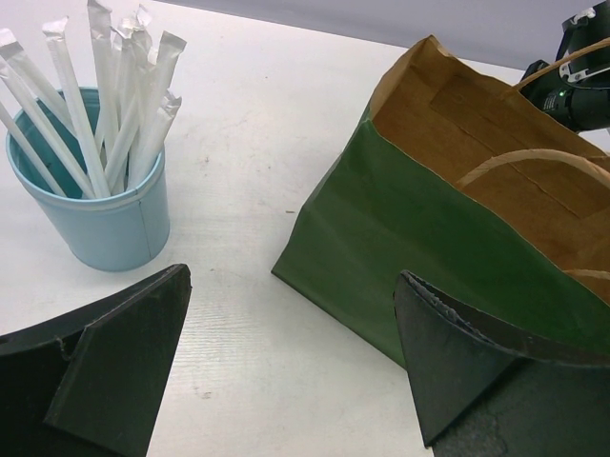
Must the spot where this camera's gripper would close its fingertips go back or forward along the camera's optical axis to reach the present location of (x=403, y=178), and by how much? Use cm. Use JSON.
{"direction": "forward", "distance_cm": 7.2}

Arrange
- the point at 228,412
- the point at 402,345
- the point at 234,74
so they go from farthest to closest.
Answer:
1. the point at 234,74
2. the point at 228,412
3. the point at 402,345

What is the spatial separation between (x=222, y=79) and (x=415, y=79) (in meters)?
0.340

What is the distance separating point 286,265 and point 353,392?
0.160m

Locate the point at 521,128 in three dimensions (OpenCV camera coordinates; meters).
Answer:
(0.166, -0.080, 0.281)

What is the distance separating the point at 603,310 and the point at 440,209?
0.104 metres

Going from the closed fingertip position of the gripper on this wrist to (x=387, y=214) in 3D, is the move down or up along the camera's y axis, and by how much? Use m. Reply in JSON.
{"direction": "up", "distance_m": 0.029}

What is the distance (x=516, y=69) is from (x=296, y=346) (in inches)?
30.97

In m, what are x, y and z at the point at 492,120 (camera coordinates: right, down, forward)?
(0.147, -0.087, 0.288)

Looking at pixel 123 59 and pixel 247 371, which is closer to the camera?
pixel 123 59

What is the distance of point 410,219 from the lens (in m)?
0.243

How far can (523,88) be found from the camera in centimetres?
45.5

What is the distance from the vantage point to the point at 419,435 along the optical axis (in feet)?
1.356

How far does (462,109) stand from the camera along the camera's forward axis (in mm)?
293

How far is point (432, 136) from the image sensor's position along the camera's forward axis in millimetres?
322

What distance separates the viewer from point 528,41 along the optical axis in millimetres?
748

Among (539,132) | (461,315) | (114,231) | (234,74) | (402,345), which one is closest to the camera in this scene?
(461,315)

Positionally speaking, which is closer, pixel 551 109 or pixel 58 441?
pixel 58 441

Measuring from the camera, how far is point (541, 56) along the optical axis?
78.7cm

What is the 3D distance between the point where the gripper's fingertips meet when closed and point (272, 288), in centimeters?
29.1

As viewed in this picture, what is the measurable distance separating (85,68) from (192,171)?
20.4 centimetres

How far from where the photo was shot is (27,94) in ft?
0.877

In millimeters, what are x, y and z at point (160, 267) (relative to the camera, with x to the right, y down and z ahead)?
(-156, 37, 409)

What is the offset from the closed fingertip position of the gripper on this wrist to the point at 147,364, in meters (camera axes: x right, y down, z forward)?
(-0.041, 0.022, -0.039)

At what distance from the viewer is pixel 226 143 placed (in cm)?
49.8

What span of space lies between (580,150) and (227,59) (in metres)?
0.474

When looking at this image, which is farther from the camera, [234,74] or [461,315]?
[234,74]
